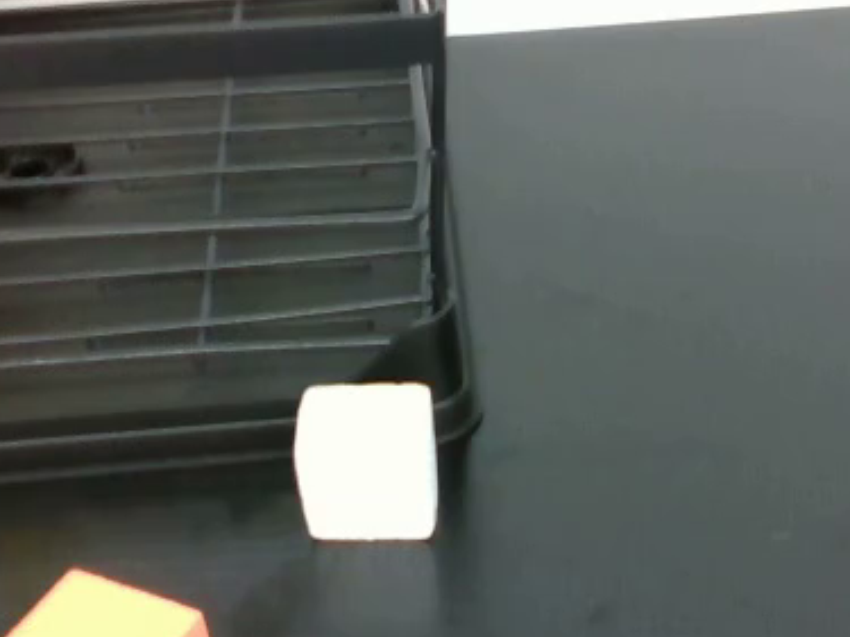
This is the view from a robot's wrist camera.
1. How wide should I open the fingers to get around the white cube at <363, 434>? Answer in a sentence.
The width across the white cube at <363, 434> works out to 33 millimetres.
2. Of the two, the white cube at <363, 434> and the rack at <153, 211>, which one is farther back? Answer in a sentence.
In this photo, of the white cube at <363, 434> and the rack at <153, 211>, the more distant one is the rack.
